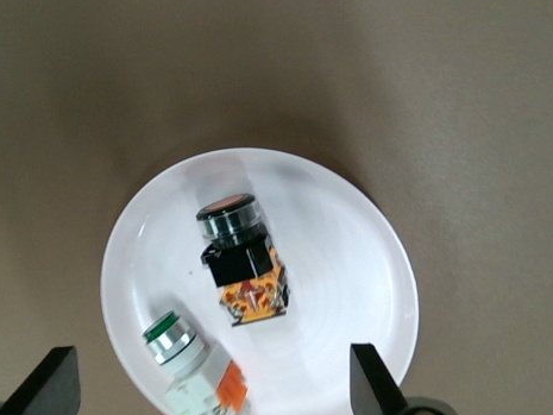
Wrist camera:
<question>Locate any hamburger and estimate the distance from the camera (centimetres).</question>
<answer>No hamburger in view.</answer>
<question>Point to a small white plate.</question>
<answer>(x=347, y=290)</answer>
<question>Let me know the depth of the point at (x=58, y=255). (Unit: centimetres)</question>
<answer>29.9</answer>
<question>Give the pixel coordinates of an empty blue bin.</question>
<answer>Not in view.</answer>
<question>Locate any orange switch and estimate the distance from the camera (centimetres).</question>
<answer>(x=242, y=261), 24.9 cm</answer>
